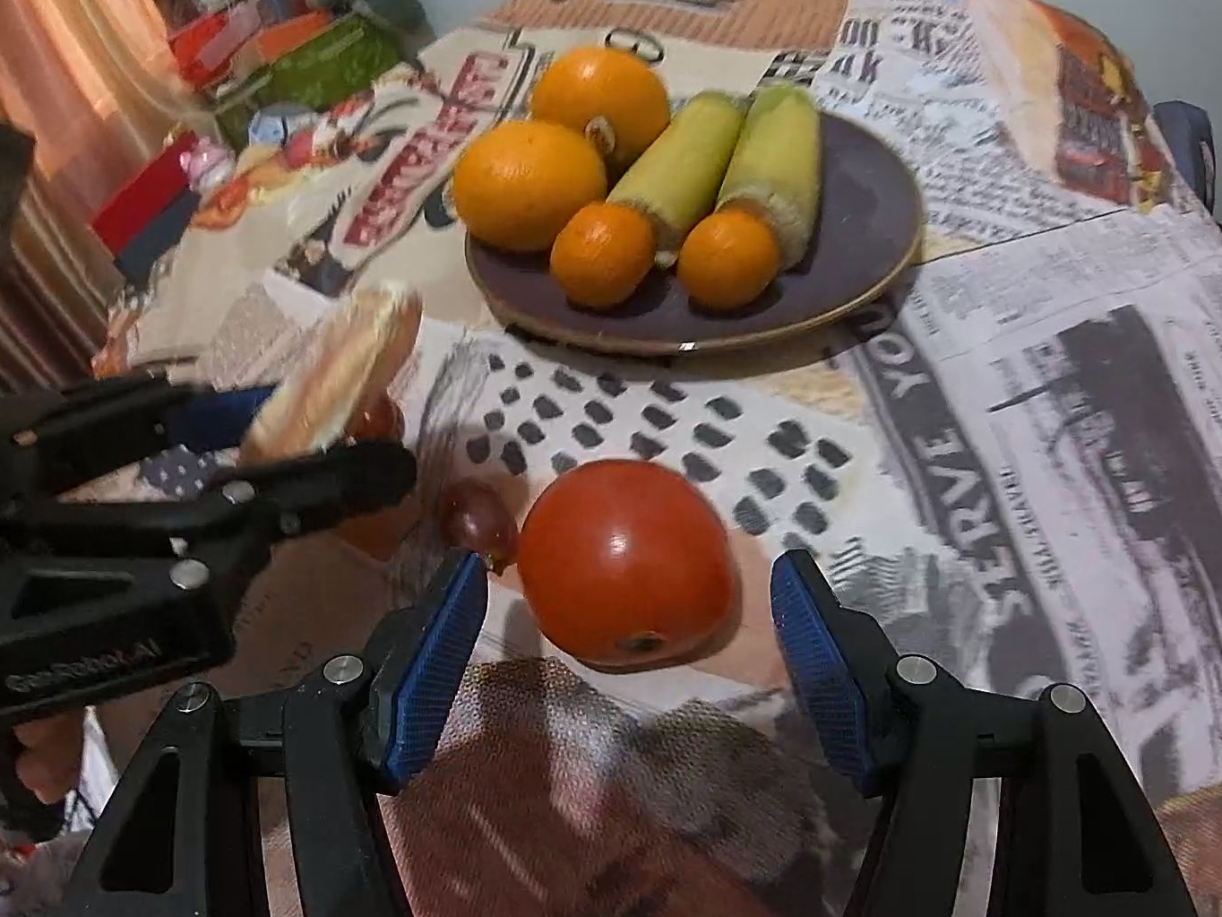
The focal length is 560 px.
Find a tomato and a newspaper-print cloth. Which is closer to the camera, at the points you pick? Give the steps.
Tomato: at (623, 557), depth ≈ 10.8 cm
Newspaper-print cloth: at (1071, 424), depth ≈ 14.2 cm
Compare the depths: 10.8 < 14.2
Answer: tomato
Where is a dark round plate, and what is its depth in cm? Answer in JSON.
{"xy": [873, 213], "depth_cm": 19.5}
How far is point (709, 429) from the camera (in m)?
0.165
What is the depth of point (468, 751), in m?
0.118
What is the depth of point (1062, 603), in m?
0.114
